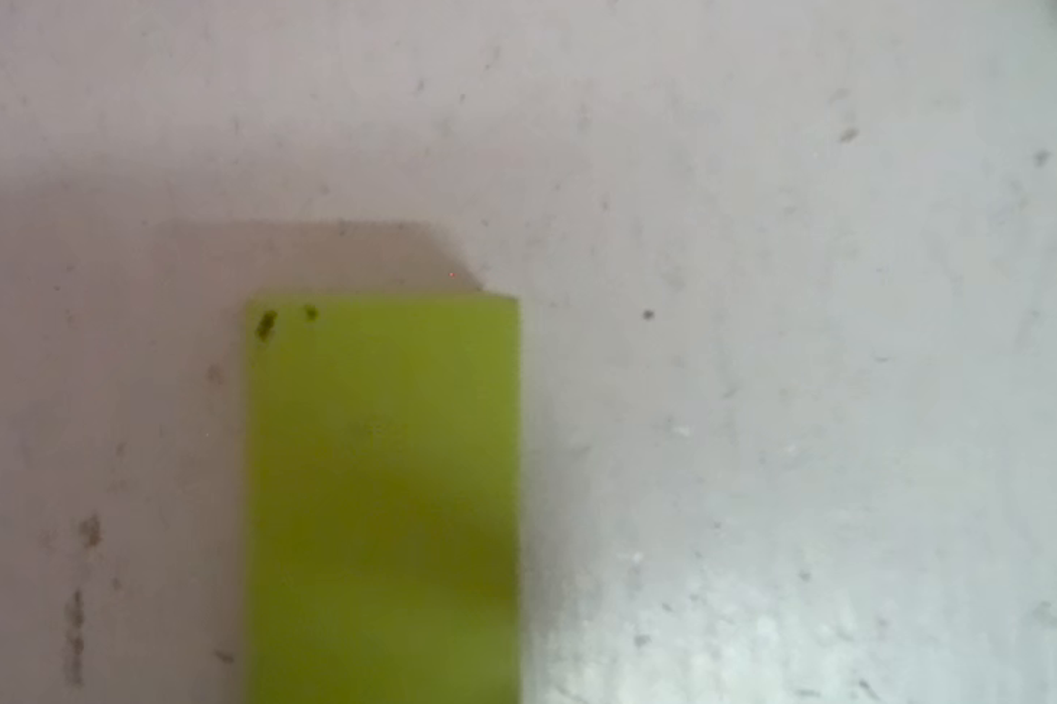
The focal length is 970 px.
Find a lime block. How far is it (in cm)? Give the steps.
Pixel: (379, 584)
Endpoints: (245, 604), (519, 604)
Size in the image = 519 - 245 = 274 px
Physical size: about 2.9 cm
Distance = focal length * physical size / size in the image = 970 * 2.9 / 274 = 10.3 cm
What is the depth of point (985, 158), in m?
0.128
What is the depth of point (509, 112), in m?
0.116
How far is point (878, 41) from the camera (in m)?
0.125
